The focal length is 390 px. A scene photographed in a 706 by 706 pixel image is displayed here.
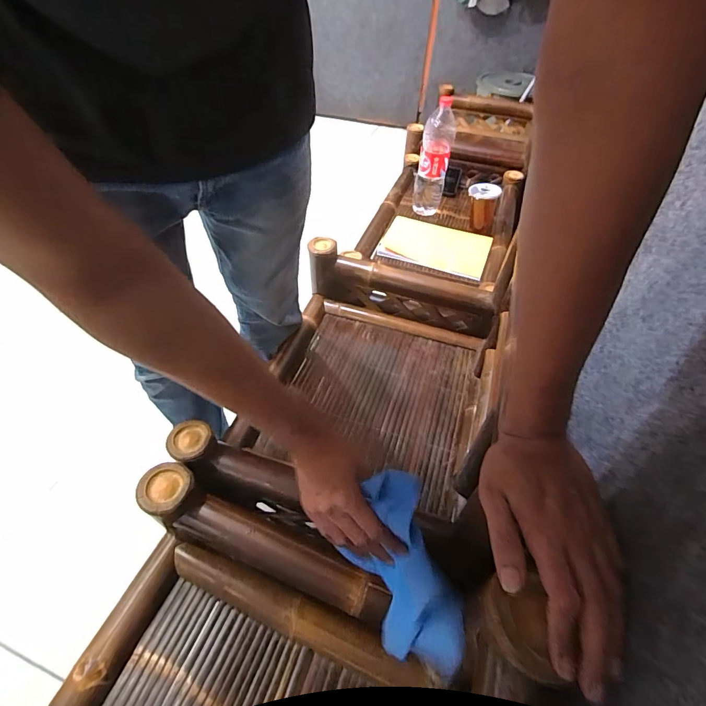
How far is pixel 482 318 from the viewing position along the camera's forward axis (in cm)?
92.1

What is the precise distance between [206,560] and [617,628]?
53.2 centimetres

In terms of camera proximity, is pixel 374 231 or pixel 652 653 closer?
pixel 652 653

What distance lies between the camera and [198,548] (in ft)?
1.972

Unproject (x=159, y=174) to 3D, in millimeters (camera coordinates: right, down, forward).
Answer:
(-227, -209, 459)

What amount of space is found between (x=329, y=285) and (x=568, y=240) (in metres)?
0.782

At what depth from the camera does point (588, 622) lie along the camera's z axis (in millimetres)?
265

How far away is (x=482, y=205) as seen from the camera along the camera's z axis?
1.128 metres

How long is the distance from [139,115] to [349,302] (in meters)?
0.690

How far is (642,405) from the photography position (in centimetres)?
34.2

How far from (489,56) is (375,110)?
0.713m

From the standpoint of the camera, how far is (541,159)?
0.773ft

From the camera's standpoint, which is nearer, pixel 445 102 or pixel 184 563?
pixel 184 563

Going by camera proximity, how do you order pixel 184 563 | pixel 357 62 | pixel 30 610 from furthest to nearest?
1. pixel 357 62
2. pixel 30 610
3. pixel 184 563

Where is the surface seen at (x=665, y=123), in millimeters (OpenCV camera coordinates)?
(152, -112, 190)

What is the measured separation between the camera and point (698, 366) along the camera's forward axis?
281mm

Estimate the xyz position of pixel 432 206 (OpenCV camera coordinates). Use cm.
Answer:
(24.9, -46.3, 123.2)

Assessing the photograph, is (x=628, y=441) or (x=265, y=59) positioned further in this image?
(x=265, y=59)

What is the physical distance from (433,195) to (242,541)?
1.101 metres

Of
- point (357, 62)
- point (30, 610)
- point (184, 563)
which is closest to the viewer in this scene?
point (184, 563)

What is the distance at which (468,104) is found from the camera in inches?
70.40

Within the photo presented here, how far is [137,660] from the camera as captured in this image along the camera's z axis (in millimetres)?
536

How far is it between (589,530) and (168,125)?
55.4 cm
